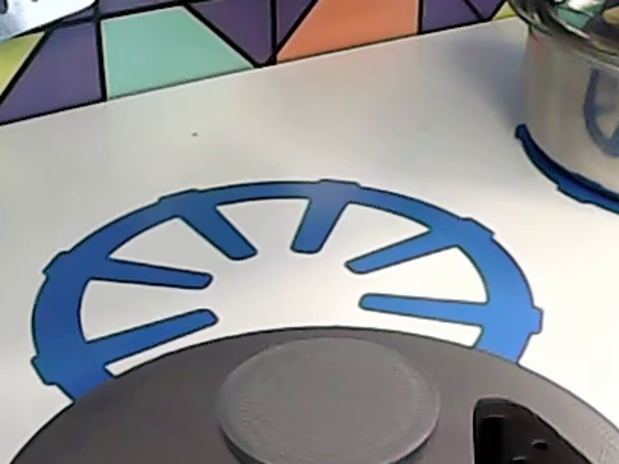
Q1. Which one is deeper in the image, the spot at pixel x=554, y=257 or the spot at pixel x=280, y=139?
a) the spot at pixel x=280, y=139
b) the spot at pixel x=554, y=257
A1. a

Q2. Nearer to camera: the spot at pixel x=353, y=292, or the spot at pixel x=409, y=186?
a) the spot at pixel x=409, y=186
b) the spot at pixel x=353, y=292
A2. b

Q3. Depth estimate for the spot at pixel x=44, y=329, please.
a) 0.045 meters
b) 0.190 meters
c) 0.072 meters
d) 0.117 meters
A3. b

